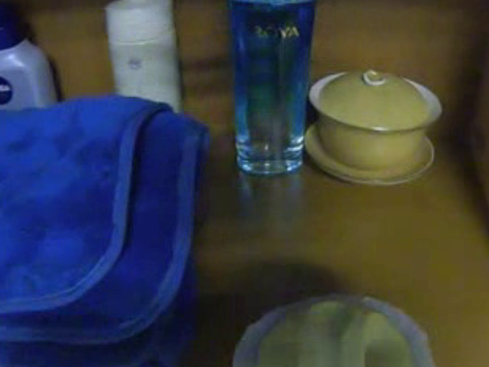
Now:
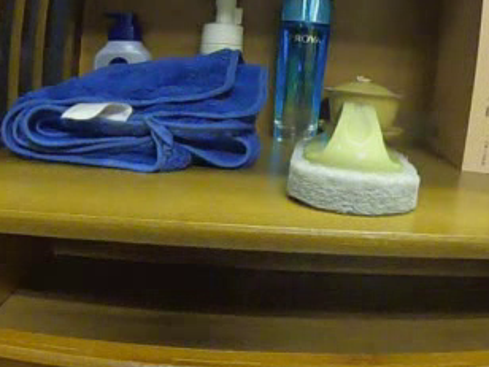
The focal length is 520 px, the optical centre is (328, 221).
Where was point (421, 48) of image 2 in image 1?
[472, 6]
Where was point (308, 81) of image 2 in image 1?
[284, 81]
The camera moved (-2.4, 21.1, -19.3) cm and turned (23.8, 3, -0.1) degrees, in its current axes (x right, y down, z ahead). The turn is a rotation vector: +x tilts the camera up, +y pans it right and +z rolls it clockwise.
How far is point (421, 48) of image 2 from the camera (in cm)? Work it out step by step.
Match in image 1: (472, 6)
Lens distortion: too large to triangulate
Depth ≈ 57.4 cm
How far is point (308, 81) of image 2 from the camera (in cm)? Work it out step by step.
Match in image 1: (284, 81)
Lens distortion: too large to triangulate
Depth ≈ 52.1 cm
